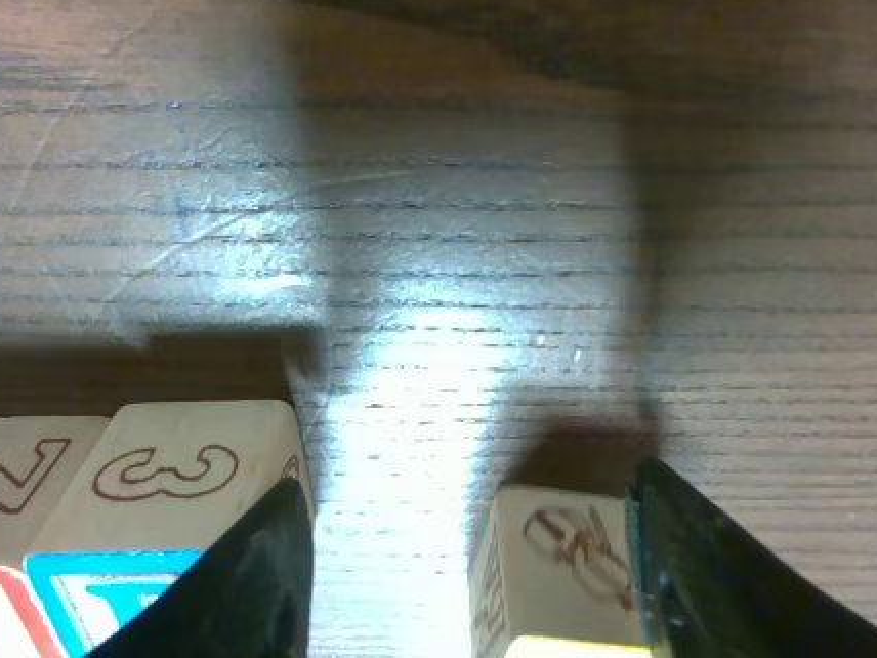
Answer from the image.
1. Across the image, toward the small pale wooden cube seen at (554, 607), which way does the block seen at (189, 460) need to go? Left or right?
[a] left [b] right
[b] right
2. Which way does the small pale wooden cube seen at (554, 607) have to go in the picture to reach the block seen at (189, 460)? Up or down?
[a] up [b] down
[a] up
